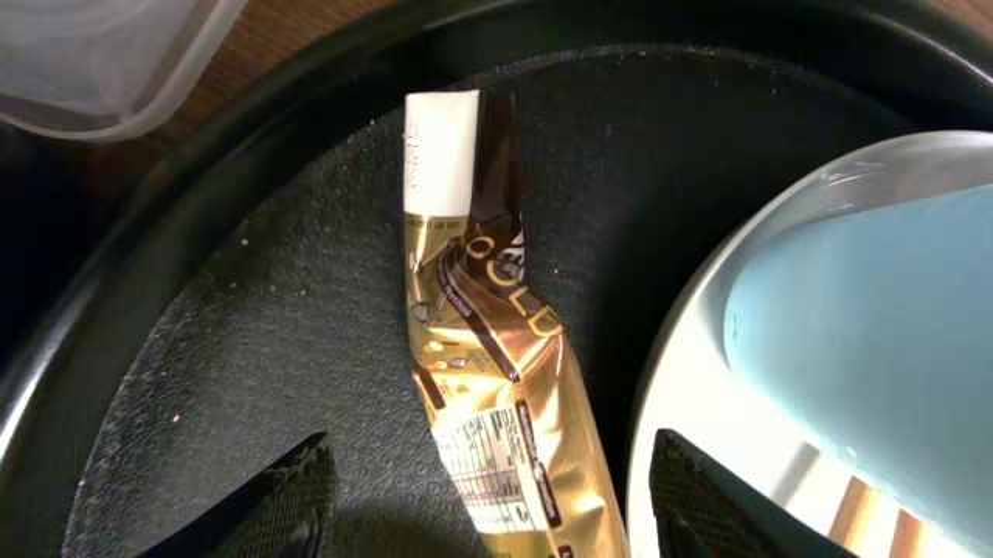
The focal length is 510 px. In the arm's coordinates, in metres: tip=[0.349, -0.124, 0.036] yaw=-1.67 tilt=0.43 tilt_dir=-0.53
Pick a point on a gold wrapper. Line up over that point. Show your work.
Gold wrapper: at (498, 378)
Going straight down, the gripper lands at: (471, 412)
Gap right in the picture ≈ 0.006 m
Gap up in the picture ≈ 0.009 m
Picture right, in the arm's axes = (cos(yaw), sin(yaw)) = (cos(-1.67), sin(-1.67)) = (-0.099, -0.995)
Picture up, in the arm's axes = (-sin(yaw), cos(yaw)) = (0.995, -0.099)
Move = gap right * picture right + gap up * picture up = 0.006 * (-0.099, -0.995) + 0.009 * (0.995, -0.099) = (0.008, -0.007) m
Target = tip + move = (0.349, -0.124) + (0.008, -0.007) = (0.357, -0.131) m
Distance to move = sqrt(0.008^2 + (-0.007)^2) = 0.011 m
Lined up before moving (within 0.02 m)? 0.011 < 0.02, so yes
